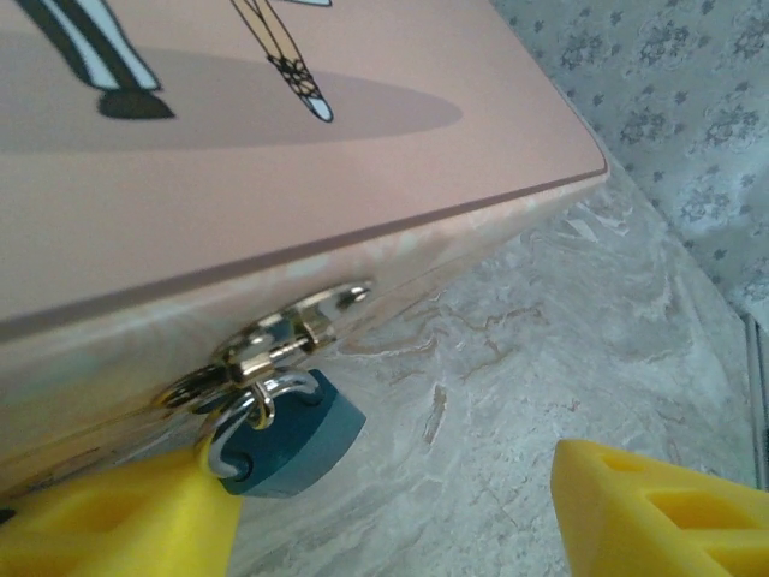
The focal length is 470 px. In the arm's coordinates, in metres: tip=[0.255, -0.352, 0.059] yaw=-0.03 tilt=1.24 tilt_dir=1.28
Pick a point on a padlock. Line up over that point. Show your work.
Padlock: at (294, 439)
Spot straight below the gripper: (297, 513)
Offset right in the picture ≈ -0.024 m
Offset up in the picture ≈ -0.002 m
Picture right, in the arm's axes = (cos(yaw), sin(yaw)) = (cos(-0.03), sin(-0.03)) = (1.000, -0.030)
Picture up, in the arm's axes = (-sin(yaw), cos(yaw)) = (0.030, 1.000)
Move = offset right × picture right + offset up × picture up = -0.024 × (1.000, -0.030) + (-0.002) × (0.030, 1.000) = (-0.024, -0.001) m
Target = tip + move = (0.255, -0.352) + (-0.024, -0.001) = (0.231, -0.353) m
Distance to move = √((-0.024)² + (-0.001)²) = 0.024 m
Lined up before the move (within 0.02 m)? 0.024 ≥ 0.02, so no
